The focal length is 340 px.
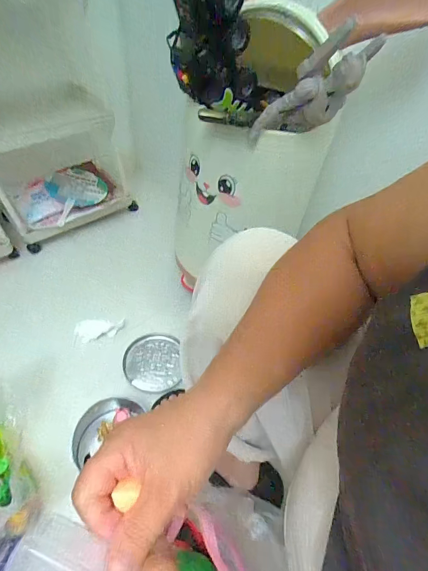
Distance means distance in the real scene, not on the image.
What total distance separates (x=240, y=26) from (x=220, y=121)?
0.114 metres

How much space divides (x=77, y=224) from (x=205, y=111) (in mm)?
623

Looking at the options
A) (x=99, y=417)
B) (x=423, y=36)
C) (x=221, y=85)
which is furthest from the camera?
(x=99, y=417)

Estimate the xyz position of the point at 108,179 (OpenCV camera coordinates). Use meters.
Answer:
(-0.327, -0.330, 1.055)

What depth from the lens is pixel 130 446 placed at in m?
0.216

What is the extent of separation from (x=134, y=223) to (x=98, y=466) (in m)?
0.882

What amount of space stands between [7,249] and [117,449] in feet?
2.650

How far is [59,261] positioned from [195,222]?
524 mm

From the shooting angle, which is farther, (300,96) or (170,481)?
(300,96)

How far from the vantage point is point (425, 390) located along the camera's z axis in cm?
22.2

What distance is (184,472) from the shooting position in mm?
207

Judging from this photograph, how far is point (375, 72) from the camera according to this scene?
15.56 inches

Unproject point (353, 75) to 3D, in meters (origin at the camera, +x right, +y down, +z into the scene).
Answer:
(0.160, -0.241, 0.390)

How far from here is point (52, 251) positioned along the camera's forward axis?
0.933 metres

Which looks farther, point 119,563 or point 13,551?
point 13,551

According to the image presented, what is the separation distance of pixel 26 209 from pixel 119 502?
912mm

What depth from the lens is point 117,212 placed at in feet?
3.210

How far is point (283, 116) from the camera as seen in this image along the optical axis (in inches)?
16.55

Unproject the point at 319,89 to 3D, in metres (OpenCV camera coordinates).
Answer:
(0.122, -0.229, 0.395)

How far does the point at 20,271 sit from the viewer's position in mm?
903

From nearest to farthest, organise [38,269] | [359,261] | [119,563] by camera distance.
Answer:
[119,563] < [359,261] < [38,269]

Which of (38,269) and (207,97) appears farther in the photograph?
(38,269)

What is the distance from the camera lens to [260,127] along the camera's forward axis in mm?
437
